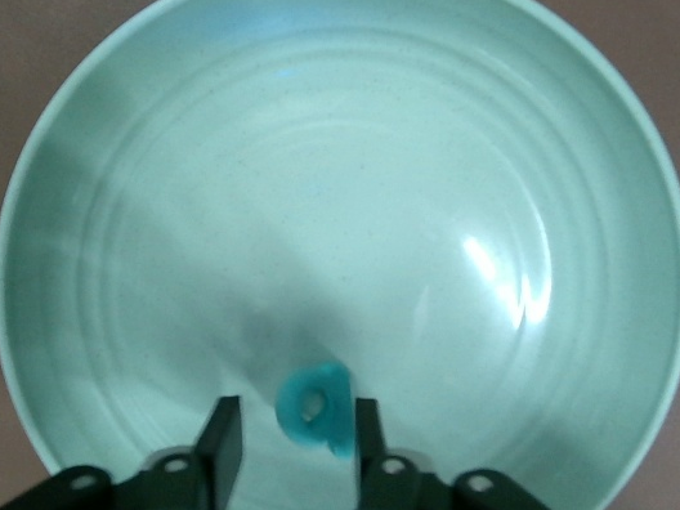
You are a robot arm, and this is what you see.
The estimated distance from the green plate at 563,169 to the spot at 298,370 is 10.3 cm.
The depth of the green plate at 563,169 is 14.4 cm.
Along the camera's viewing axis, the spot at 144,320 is 16.0 cm out.
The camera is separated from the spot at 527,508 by 10.2 cm.
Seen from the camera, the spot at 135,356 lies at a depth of 16.2 cm.
